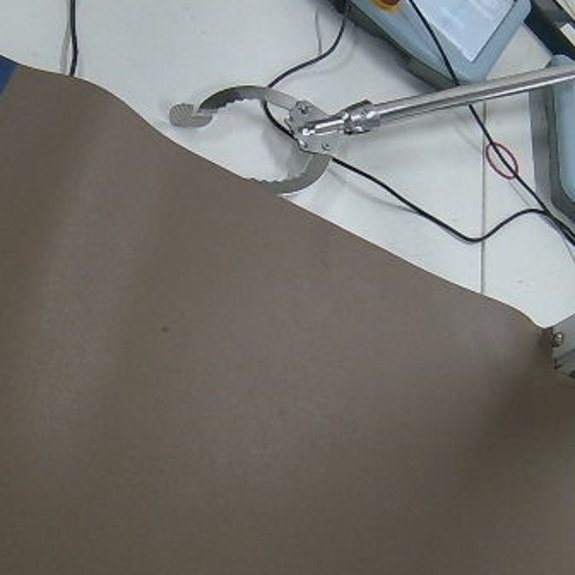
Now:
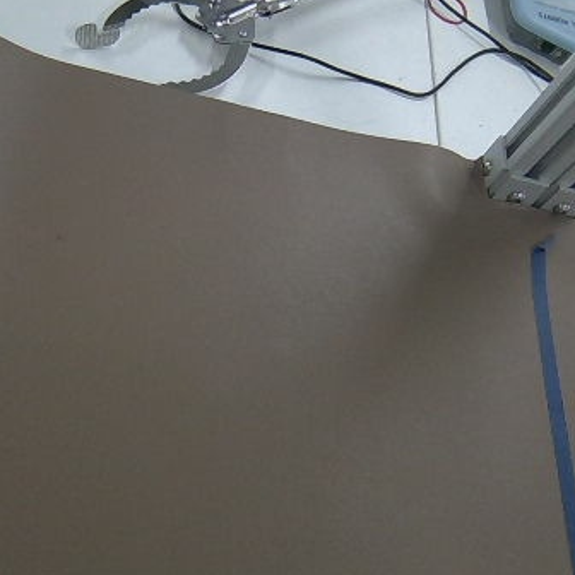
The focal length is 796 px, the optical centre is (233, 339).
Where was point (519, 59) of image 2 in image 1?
[559, 224]
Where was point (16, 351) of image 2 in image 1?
[110, 442]
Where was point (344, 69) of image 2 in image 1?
[407, 199]
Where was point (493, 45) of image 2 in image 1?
[538, 206]
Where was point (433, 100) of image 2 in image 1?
[481, 247]
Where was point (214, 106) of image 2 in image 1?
[313, 221]
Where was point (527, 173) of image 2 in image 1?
out of view
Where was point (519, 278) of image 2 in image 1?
[572, 452]
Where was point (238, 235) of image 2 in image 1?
[330, 360]
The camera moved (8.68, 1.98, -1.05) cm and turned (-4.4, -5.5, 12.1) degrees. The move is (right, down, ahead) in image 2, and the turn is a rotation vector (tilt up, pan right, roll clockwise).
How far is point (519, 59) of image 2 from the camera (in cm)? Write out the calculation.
In image 1: (559, 224)
Lens distortion: small
Corrected for the turn = (559, 224) rotated by (4.4, 5.5, -12.1) degrees = (618, 76)
Shift in x = 618 − 519 = 99 px
Pixels from centre = 618 − 233 = 385 px
Depth = (focal length × move right − pixels from centre × move ahead) / shift = (796 × 8.68 − 385 × (-1.05)) / 99 = (6909.28 − (-404.25)) / 99 = 7313.53 / 99 = 73.9 cm
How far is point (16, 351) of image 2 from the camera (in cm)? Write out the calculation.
In image 1: (110, 442)
Lens distortion: small
Corrected for the turn = (110, 442) rotated by (4.4, 5.5, -12.1) degrees = (205, 395)
Shift in x = 205 − 16 = 189 px
Pixels from centre = 205 − 233 = -28 px
Depth = (focal length × move right − pixels from centre × move ahead) / shift = (796 × 8.68 − (-28) × (-1.05)) / 189 = (6909.28 − 29.4) / 189 = 6879.88 / 189 = 36.4 cm
